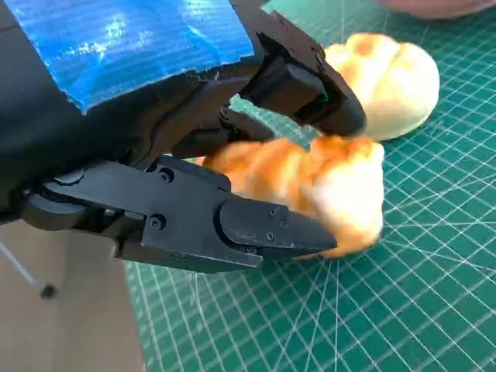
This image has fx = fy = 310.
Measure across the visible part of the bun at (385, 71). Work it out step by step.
Real span ≈ 6.7 cm
Edges: (366, 33), (414, 128)
Span in pixels = √((414 − 366)² + (128 − 33)²) = 106 px
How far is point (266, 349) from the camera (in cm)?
14.3
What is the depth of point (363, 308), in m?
0.138
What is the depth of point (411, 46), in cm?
17.7
